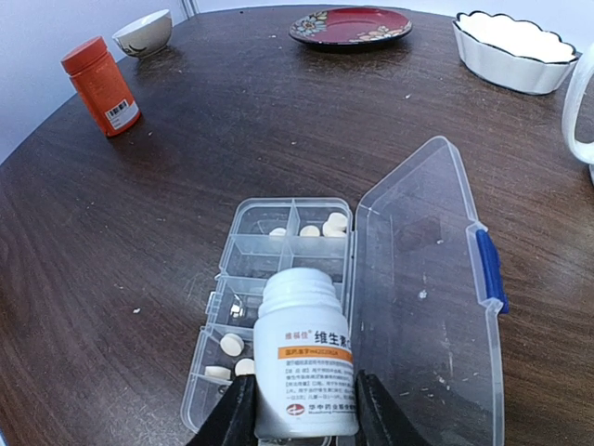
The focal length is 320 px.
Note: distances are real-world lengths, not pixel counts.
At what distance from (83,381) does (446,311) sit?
198 millimetres

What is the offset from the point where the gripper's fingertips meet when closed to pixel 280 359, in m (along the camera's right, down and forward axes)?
(-0.007, -0.016, -0.009)

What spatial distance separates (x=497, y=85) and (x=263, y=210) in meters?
0.259

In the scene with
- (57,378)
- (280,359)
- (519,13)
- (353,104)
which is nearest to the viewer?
(280,359)

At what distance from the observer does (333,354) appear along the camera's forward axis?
0.085 metres

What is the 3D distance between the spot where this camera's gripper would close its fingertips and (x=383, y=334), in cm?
4.7

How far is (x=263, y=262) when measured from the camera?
165 millimetres

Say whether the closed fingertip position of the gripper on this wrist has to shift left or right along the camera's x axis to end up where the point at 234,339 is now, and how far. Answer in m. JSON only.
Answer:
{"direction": "left", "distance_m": 0.034}

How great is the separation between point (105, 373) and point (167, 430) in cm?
5.4

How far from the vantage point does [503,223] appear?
0.162 metres

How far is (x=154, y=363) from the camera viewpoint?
0.146 meters

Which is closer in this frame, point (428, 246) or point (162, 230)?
point (428, 246)

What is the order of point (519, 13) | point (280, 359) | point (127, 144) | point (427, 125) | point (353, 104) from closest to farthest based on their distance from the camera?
point (280, 359) < point (427, 125) < point (353, 104) < point (127, 144) < point (519, 13)

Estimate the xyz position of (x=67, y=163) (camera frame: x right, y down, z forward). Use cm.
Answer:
(-27.8, -6.8, 29.9)

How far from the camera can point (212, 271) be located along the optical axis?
17.7 centimetres

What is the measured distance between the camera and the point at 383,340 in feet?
0.404

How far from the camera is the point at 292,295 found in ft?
0.322

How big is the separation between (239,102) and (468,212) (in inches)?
9.93

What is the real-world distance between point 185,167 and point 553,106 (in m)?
0.346

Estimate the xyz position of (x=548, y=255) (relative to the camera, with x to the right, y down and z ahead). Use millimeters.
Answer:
(144, 21, 143)

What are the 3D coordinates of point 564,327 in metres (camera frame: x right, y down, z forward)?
(0.137, 0.056, 0.118)

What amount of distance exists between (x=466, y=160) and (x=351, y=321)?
0.142 meters

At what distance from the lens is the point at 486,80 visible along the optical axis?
25.5 centimetres

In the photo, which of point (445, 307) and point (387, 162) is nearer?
point (445, 307)

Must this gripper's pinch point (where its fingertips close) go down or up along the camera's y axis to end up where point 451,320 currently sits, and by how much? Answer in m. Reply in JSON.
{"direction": "up", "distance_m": 0.022}

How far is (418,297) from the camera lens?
11.3cm
